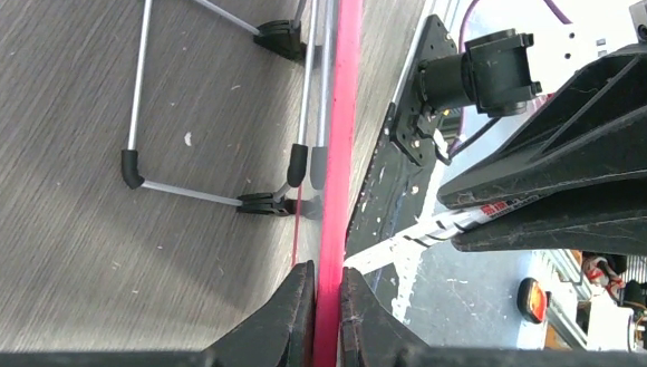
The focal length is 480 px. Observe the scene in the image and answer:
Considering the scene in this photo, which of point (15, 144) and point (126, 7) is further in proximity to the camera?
point (126, 7)

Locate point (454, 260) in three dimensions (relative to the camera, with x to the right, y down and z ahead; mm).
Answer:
(176, 104, 639)

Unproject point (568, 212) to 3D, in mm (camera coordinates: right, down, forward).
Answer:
(79, 10, 154)

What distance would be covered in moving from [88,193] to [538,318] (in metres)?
0.736

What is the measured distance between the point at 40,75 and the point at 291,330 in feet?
0.906

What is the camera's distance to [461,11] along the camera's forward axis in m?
0.699

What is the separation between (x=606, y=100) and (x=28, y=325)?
0.309 meters

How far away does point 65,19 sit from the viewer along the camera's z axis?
308mm

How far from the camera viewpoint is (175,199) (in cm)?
35.2

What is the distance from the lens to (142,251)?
33.0cm

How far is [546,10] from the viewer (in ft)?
2.675

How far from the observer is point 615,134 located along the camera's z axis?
0.430ft

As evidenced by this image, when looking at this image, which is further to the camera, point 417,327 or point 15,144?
point 417,327

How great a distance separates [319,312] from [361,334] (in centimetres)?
3.4

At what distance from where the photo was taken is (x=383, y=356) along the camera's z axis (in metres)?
0.075

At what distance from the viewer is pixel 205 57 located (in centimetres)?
38.1

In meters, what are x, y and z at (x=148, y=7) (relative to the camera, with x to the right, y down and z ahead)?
(-0.122, -0.123, 0.347)

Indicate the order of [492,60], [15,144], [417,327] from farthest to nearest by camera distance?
[417,327] > [492,60] > [15,144]

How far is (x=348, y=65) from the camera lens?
13.7 cm

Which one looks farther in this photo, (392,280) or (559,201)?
(392,280)

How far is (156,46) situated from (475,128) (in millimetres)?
483

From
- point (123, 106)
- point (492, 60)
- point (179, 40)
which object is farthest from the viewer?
point (492, 60)

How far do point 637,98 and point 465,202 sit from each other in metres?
0.063
